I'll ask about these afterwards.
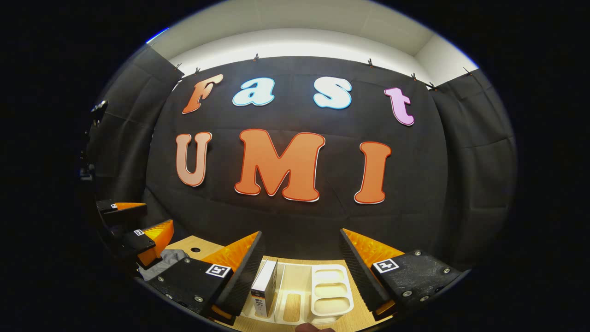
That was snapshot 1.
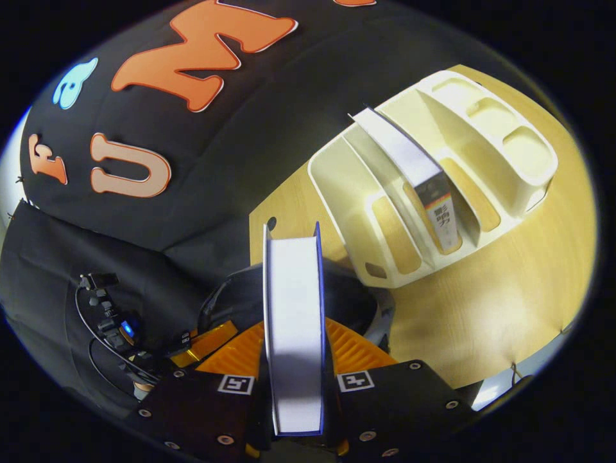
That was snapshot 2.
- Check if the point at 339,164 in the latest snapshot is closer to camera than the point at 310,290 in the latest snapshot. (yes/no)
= No
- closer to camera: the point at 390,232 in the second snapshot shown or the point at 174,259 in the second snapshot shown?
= point at 390,232 in the second snapshot shown
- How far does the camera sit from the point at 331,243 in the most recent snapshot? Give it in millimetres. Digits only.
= 500
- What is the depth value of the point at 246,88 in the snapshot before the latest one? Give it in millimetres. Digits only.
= 612
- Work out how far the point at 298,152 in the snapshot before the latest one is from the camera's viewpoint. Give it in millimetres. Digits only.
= 577
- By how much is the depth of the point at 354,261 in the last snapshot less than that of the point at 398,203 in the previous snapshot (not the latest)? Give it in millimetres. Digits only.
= 259
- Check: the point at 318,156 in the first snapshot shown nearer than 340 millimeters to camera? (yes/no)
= No
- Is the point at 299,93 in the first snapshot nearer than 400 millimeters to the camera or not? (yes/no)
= No
